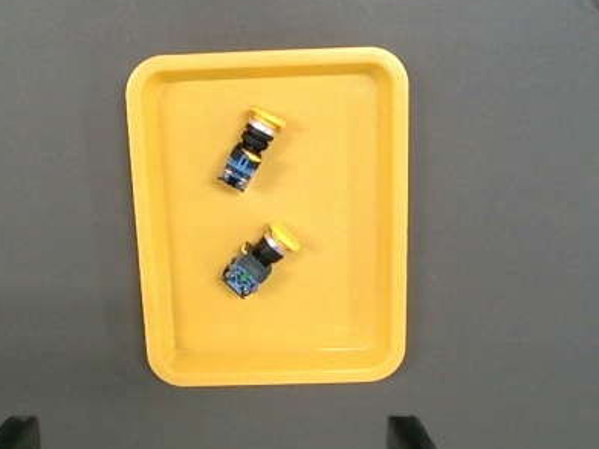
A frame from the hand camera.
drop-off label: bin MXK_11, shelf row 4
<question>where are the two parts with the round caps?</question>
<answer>they're both in the yellow tray, one above the other in the view.</answer>
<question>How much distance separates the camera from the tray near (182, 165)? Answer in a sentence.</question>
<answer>The camera sees the tray near (182, 165) at a depth of 595 mm.</answer>
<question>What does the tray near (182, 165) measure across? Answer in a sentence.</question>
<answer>The estimated width of the tray near (182, 165) is 265 mm.</answer>
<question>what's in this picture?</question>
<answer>two push-button style parts with yellow caps and black and blue bodies are lying in a yellow tray, with dark gripper tips at the bottom edge.</answer>
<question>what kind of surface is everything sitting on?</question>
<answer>a plain dark grey surface</answer>
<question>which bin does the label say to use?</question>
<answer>the label says bin MXK_11.</answer>
